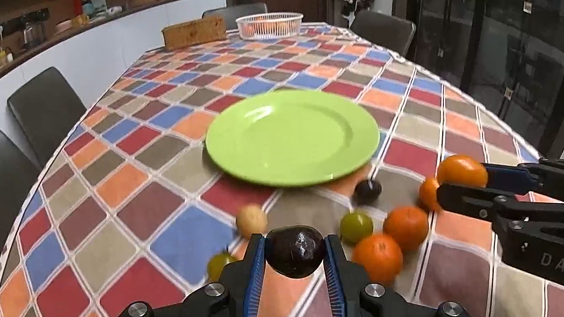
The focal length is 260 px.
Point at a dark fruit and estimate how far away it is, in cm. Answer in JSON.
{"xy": [293, 250], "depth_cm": 11.2}
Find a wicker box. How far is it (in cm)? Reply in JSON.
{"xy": [209, 29], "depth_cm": 86.1}
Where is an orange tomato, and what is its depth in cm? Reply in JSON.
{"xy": [377, 251], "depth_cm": 17.3}
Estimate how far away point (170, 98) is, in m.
0.476
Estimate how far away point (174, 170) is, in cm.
29.9
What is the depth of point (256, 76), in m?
0.528
